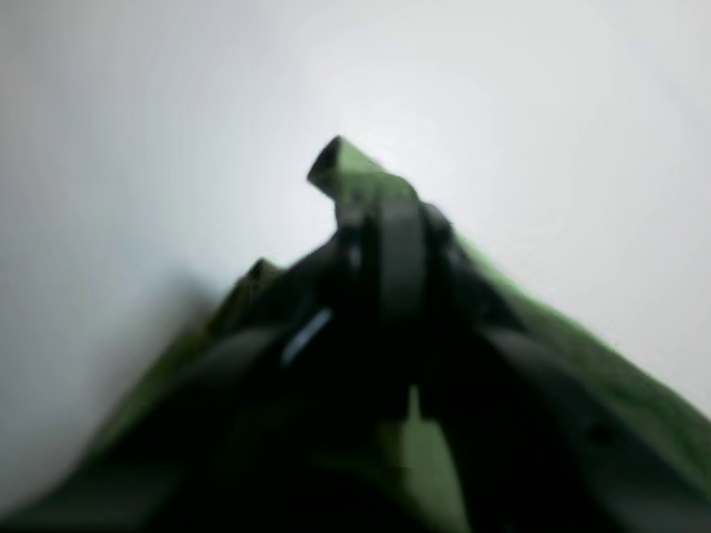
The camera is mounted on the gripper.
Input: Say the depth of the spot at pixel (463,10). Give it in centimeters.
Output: Estimated at 28.9 cm.
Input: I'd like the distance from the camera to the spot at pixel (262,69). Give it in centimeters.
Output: 23.7 cm from the camera.
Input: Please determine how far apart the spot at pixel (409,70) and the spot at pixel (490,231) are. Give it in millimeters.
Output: Straight line: 92 mm.
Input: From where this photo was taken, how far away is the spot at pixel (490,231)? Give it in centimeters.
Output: Around 25.2 cm.
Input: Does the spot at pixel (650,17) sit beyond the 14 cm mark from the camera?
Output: Yep.
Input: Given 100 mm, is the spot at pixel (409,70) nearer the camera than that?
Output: Nope.
